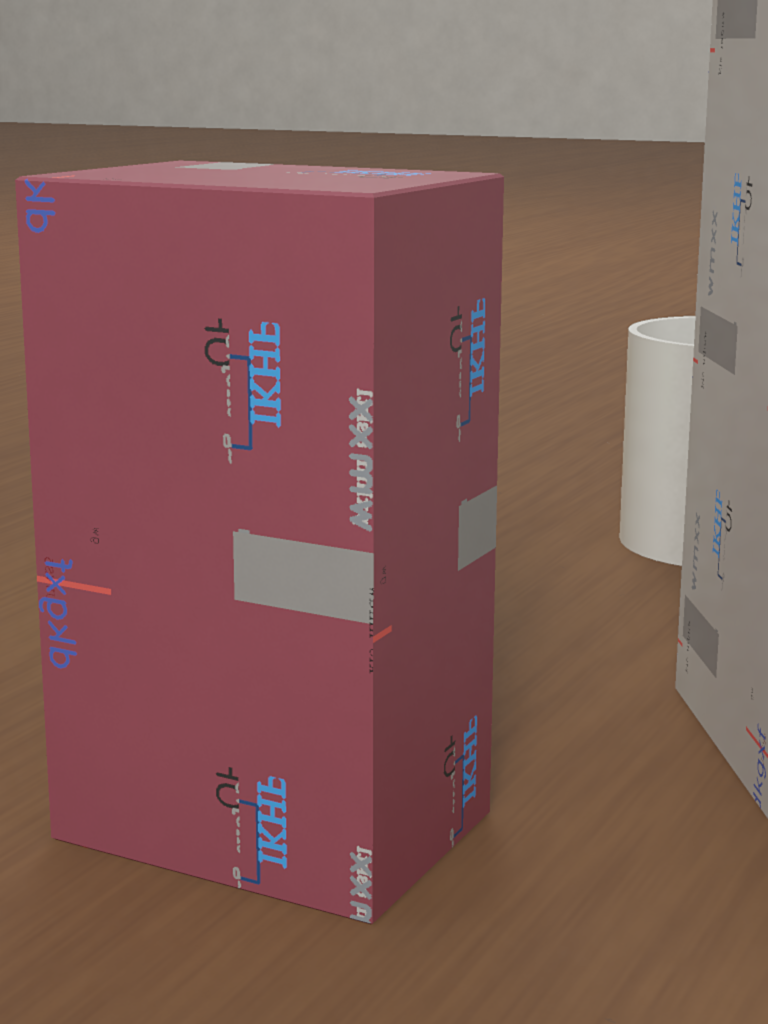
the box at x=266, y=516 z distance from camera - 36.7 centimeters
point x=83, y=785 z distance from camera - 41.1 centimeters
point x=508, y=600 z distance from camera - 60.5 centimeters
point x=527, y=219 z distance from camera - 195.5 centimeters
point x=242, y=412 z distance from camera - 36.3 centimeters
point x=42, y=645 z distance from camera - 40.7 centimeters
